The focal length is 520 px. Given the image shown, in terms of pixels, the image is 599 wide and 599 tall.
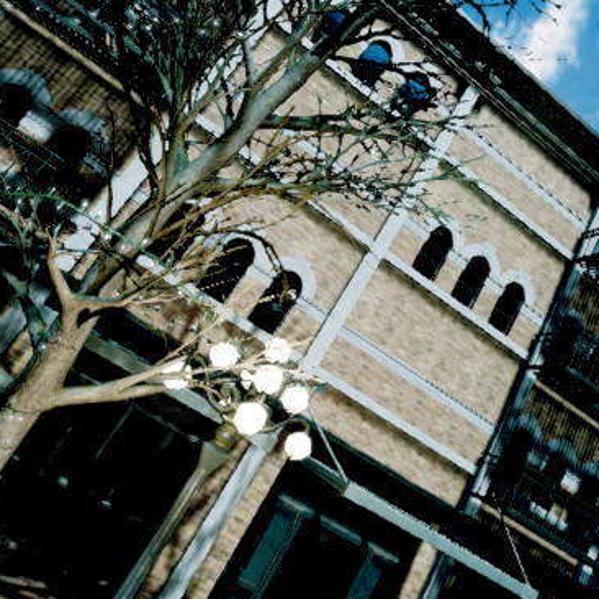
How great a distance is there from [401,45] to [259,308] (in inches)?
239

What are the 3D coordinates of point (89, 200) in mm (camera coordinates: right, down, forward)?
(-3177, -1547, 8638)

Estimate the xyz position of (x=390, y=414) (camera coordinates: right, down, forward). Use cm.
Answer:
(167, 206, 928)

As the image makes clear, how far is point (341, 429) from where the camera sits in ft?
30.0

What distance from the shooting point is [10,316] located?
8084 mm

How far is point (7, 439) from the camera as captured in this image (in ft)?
14.9

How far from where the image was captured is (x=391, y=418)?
9284mm

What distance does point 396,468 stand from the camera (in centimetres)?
928

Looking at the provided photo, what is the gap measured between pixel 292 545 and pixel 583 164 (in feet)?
32.8

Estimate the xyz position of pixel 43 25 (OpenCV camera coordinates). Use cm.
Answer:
(-390, -428, 871)

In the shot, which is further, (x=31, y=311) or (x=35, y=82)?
(x=35, y=82)

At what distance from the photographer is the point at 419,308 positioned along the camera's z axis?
9.74 metres

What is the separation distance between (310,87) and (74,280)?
5271 mm

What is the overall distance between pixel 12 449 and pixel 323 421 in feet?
17.4

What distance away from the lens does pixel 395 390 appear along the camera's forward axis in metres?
9.44

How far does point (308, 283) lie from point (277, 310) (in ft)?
2.32

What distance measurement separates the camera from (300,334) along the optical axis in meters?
9.16

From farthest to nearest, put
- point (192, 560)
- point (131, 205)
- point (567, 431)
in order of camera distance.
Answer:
point (567, 431), point (131, 205), point (192, 560)

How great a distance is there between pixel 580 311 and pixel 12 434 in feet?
33.9

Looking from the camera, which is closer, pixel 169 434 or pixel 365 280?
pixel 169 434

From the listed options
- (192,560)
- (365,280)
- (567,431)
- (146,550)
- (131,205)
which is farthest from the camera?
(567,431)

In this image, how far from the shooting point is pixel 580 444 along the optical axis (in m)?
10.2

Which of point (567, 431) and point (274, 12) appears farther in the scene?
point (567, 431)
